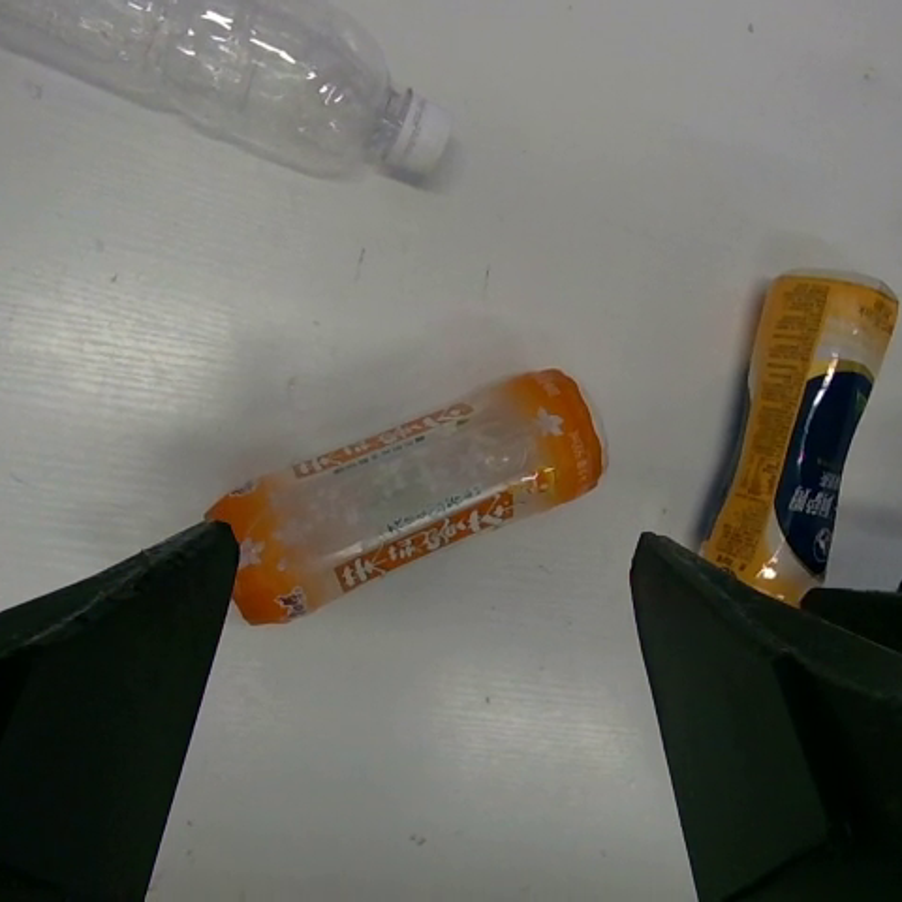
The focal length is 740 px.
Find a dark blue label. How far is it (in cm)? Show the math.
Location: (833, 399)
Endpoints: (795, 553), (841, 372)
Span in pixels = √((841 − 795)² + (553 − 372)²) = 187 px
Physical span ≈ 9.2 cm
Depth = focal length × physical span ÷ span in pixels = 740 × 9.2 ÷ 187 = 36.4 cm
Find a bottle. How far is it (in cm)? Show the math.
Location: (337, 521)
Endpoints: (382, 432), (434, 553)
Span in pixels = √((434 − 382)² + (553 − 432)²) = 132 px
Physical span ≈ 5.8 cm
Depth = focal length × physical span ÷ span in pixels = 740 × 5.8 ÷ 132 = 32.5 cm
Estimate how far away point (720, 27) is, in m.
0.39
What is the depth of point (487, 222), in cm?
36.5
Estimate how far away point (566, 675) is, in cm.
40.4
